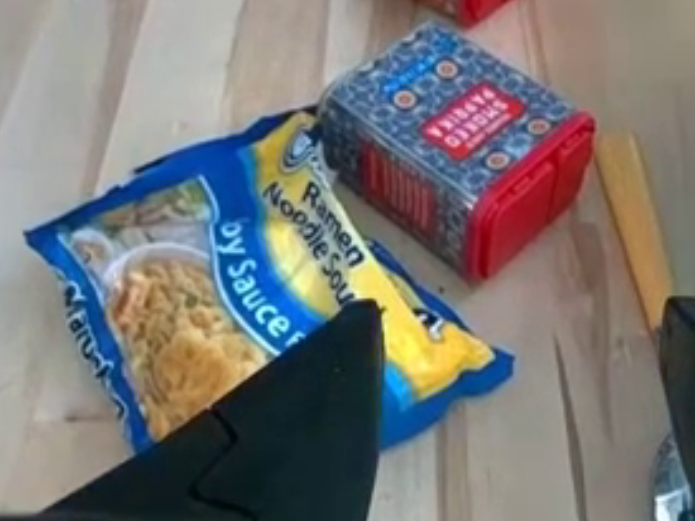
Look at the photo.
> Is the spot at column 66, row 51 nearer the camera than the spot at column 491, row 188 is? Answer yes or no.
No.
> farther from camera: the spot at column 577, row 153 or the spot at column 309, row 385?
Of the spot at column 577, row 153 and the spot at column 309, row 385, the camera is farther from the spot at column 577, row 153.
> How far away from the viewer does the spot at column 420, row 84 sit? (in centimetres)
The z-distance from the camera to the spot at column 420, row 84 is 30.1 cm.
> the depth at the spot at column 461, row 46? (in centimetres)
The spot at column 461, row 46 is at a depth of 31.2 cm.
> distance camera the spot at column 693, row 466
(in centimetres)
The range from the camera to the spot at column 693, row 466 is 9.2 cm.
